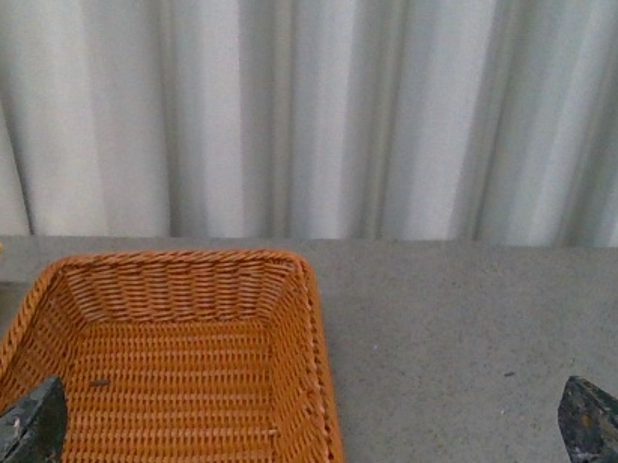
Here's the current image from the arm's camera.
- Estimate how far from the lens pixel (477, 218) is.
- around 775 mm
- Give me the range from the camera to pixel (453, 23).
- around 637 mm
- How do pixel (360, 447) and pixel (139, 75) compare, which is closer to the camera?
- pixel (360, 447)
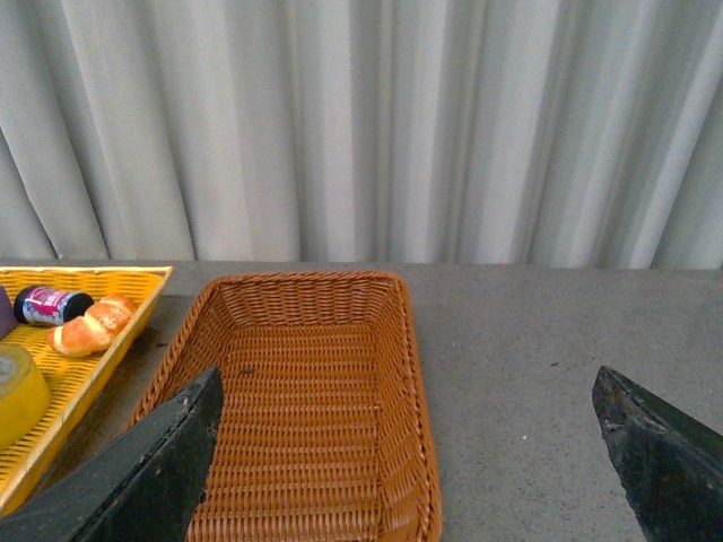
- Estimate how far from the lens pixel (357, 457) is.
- around 392 mm
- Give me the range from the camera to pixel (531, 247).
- around 752 mm
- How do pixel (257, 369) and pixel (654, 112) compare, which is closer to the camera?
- pixel (257, 369)
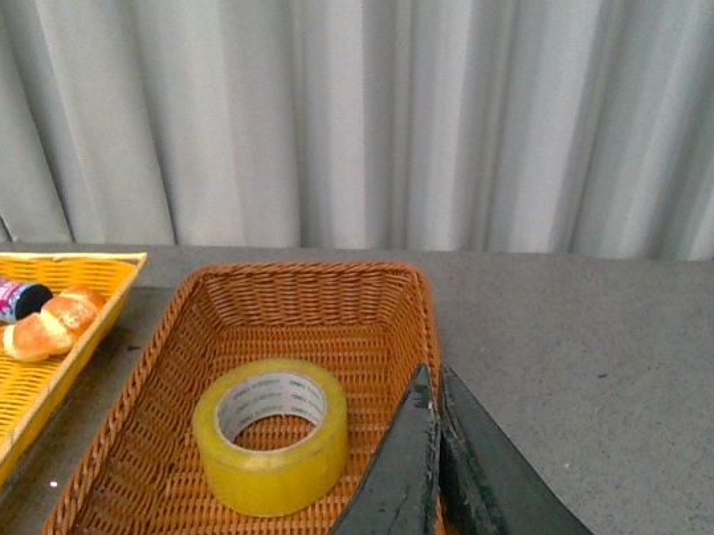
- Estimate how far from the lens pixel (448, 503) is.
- around 82 mm
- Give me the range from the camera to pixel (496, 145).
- around 677 mm
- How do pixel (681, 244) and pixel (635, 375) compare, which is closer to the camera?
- pixel (635, 375)
